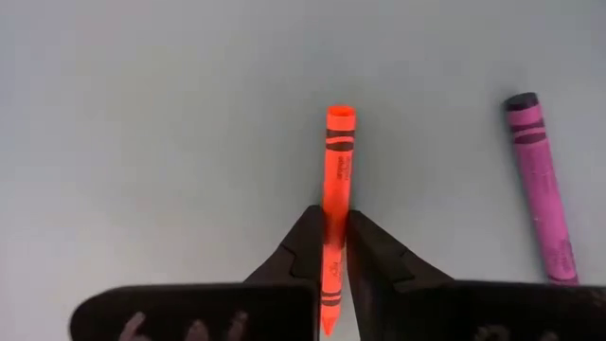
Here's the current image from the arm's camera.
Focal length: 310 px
If objects are stored in an array ordered by image column, with index 0 at the left, which gets index 0: the purple crayon at (542, 185) or the orange-red crayon at (336, 180)?
Options: the purple crayon | the orange-red crayon

the orange-red crayon

Two claims: the purple crayon at (542, 185) is to the left of the orange-red crayon at (336, 180), or the purple crayon at (542, 185) is to the right of the orange-red crayon at (336, 180), from the camera's view. Which direction appears in the false claim: right or left?
Options: left | right

left

